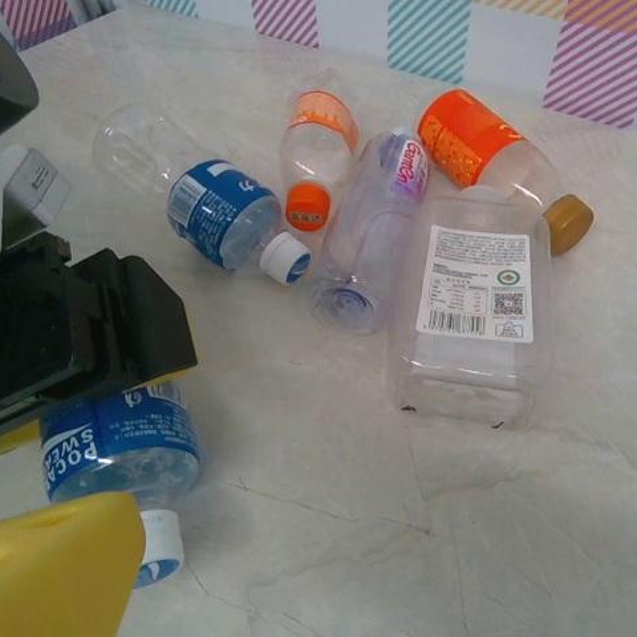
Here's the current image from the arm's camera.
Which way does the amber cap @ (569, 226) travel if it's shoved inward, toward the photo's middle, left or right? left
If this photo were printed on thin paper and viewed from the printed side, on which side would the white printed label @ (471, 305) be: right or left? right
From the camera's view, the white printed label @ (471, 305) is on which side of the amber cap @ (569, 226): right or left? left
